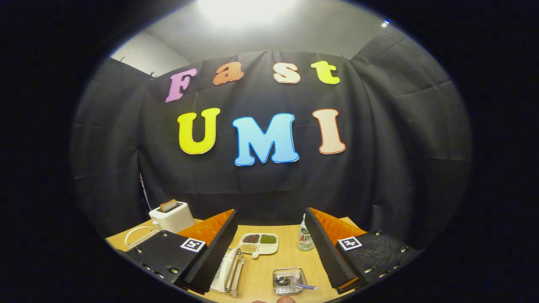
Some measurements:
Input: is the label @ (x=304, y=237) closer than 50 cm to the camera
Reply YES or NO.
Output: YES
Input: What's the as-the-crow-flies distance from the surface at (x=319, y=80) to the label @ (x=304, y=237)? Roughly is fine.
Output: 94 cm
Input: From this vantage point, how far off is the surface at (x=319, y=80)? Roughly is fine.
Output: 71 cm
